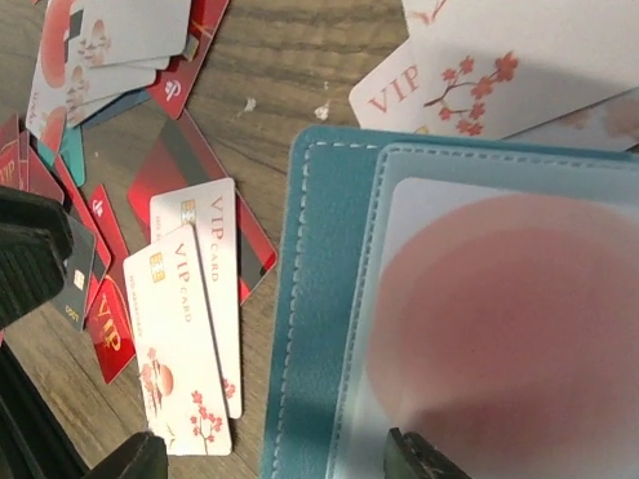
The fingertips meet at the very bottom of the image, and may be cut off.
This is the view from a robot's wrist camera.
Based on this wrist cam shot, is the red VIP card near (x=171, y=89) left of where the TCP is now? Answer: Yes.
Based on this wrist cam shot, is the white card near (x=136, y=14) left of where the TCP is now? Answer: Yes.
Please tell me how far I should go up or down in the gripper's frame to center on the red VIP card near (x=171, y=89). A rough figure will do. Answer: 6 cm up.
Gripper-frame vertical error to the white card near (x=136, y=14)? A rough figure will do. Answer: 8 cm up.
